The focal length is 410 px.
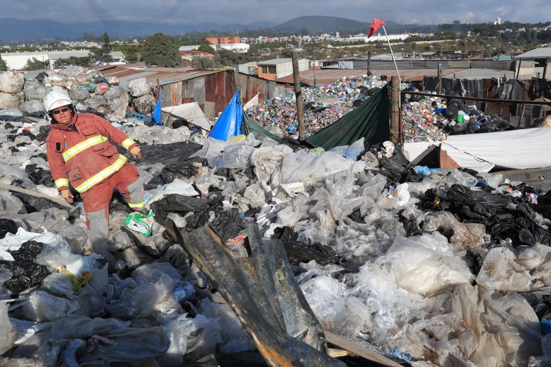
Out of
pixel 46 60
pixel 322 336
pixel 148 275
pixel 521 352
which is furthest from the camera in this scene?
pixel 46 60

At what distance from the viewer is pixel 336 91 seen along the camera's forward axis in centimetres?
1266

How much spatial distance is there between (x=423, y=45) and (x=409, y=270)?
71.3 m

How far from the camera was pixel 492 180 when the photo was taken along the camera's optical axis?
491 centimetres

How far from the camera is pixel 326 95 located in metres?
12.4

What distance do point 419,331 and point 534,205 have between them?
2433 millimetres

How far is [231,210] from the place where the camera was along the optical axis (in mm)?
4277

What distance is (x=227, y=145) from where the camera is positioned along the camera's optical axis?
19.1 ft

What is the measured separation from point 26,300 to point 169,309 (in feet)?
2.58

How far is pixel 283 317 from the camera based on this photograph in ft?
4.16

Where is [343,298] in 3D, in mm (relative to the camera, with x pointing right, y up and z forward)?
(451, -761, 2738)

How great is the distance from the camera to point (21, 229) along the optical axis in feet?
10.2

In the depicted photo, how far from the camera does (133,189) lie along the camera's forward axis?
415cm

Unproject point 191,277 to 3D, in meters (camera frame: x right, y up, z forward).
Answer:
(-0.66, -0.73, 3.24)

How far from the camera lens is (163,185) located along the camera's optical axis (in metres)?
4.91

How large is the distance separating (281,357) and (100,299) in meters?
1.92

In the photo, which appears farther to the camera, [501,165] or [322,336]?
[501,165]

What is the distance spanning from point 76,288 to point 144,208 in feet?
5.69

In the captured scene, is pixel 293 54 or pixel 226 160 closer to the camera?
pixel 226 160

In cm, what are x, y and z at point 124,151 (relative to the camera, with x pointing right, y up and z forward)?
(-247, 52, 681)

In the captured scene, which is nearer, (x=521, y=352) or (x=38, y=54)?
(x=521, y=352)

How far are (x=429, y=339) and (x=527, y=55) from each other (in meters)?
28.0

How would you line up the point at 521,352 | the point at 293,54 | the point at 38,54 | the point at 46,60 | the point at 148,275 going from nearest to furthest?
the point at 521,352, the point at 148,275, the point at 293,54, the point at 46,60, the point at 38,54
